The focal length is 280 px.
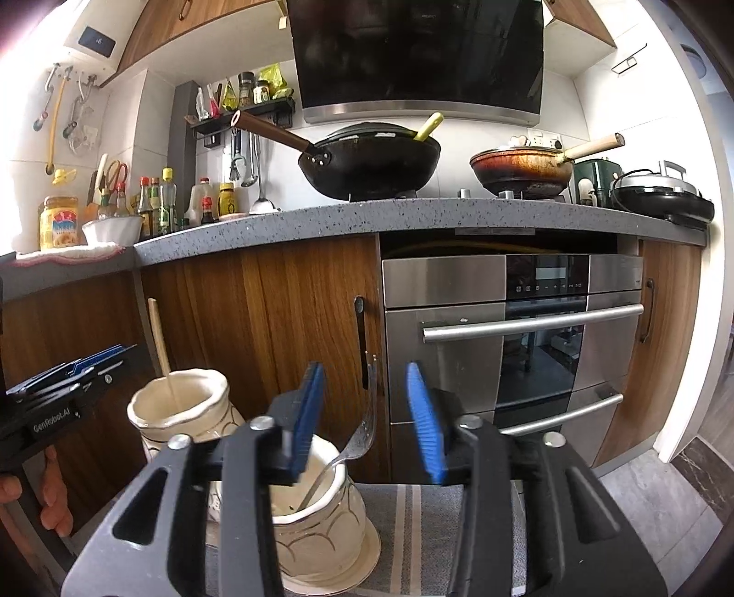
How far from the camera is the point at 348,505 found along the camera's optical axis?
5.24 inches

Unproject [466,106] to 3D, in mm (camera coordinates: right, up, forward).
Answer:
(365, 692, 781)

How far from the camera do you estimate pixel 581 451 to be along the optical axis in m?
0.487

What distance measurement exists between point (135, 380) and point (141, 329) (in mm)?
106

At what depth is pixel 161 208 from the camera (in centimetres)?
64.6

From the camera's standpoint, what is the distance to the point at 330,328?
43.7 cm

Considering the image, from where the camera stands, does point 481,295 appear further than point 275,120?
No

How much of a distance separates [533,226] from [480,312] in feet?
0.528

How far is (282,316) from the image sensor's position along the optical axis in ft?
1.429

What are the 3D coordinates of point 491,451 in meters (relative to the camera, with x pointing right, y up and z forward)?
(0.035, -0.041, 0.063)

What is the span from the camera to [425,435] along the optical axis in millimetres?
85

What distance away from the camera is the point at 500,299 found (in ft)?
1.368

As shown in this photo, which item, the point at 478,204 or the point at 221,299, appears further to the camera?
the point at 221,299

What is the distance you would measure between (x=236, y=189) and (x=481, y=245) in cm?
88.2

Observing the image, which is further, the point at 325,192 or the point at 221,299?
the point at 325,192

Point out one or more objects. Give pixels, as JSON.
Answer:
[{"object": "white tiled wall", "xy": [610, 106]}]

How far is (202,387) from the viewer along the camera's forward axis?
0.626 ft

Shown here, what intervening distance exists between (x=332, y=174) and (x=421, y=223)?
11.85 inches
